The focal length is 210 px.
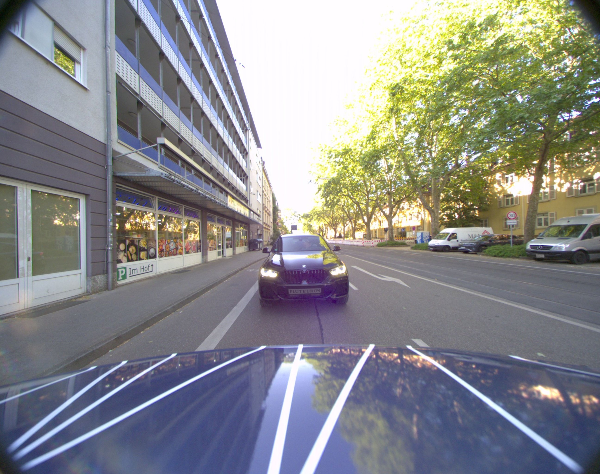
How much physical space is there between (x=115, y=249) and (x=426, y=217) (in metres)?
48.6

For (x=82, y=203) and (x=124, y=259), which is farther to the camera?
(x=124, y=259)

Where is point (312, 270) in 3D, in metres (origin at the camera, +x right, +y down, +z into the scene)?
(0.21, 0.61, 4.11)

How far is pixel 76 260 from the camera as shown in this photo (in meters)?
4.97

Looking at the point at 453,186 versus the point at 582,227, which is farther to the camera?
the point at 453,186

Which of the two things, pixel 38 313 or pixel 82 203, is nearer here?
pixel 38 313

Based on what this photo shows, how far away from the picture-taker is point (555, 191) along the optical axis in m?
22.3

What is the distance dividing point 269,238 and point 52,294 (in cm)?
4172

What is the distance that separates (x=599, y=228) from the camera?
428 inches

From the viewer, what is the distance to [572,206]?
2098cm

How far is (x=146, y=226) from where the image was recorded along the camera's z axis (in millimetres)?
23990

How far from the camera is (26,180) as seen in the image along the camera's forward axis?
397 centimetres

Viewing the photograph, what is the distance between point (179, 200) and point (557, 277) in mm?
14949

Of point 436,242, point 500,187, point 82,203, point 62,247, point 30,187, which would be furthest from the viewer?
point 500,187

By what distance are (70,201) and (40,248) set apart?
1206 millimetres

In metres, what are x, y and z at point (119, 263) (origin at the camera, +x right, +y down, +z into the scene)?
(-5.36, 0.72, 6.21)

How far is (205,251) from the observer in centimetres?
1205

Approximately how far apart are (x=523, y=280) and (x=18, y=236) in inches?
530

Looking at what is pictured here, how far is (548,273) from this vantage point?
856cm

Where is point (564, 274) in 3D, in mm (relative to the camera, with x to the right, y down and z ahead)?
(10384, 1403, 8317)

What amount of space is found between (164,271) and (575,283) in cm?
1441

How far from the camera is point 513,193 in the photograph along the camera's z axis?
26.6 m

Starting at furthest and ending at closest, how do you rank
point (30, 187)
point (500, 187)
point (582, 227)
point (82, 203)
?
point (500, 187) > point (582, 227) > point (82, 203) > point (30, 187)
